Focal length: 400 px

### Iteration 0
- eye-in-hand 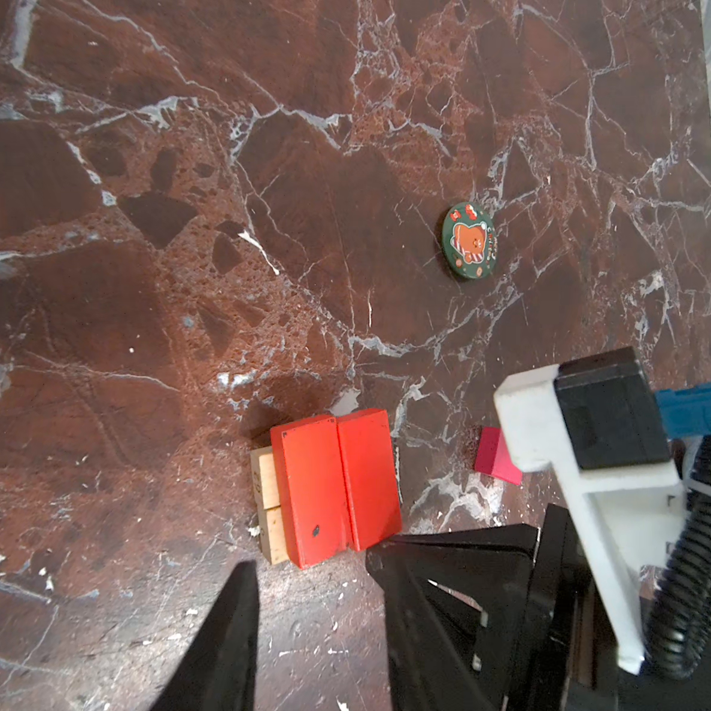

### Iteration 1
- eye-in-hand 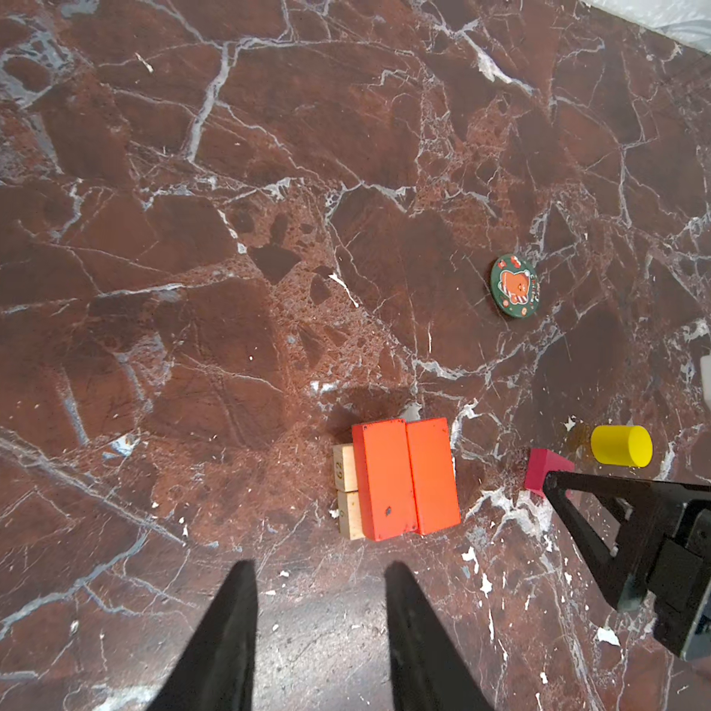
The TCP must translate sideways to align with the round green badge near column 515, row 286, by 0.153 metres right.

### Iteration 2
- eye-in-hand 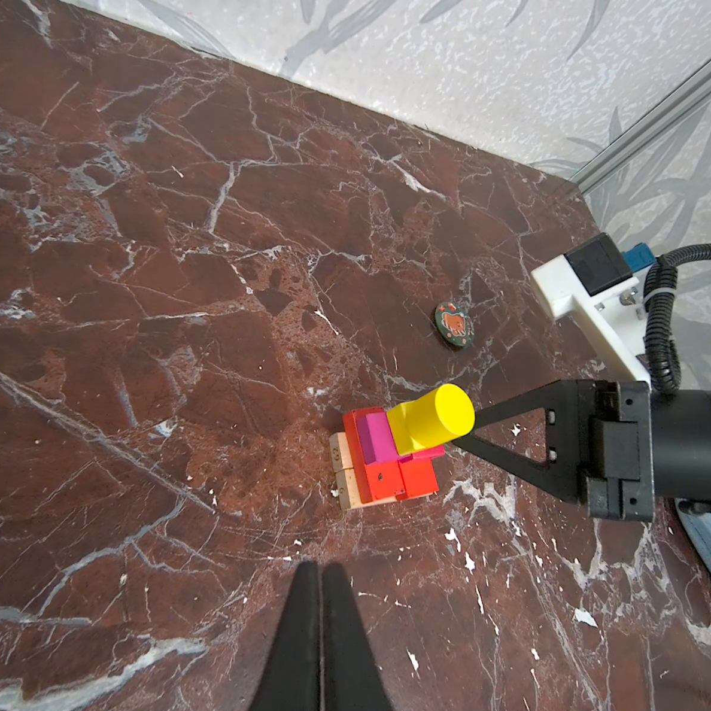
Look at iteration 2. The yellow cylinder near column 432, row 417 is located 0.161 metres from the end effector's fingertips.
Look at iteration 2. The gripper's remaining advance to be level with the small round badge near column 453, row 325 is 0.319 metres.
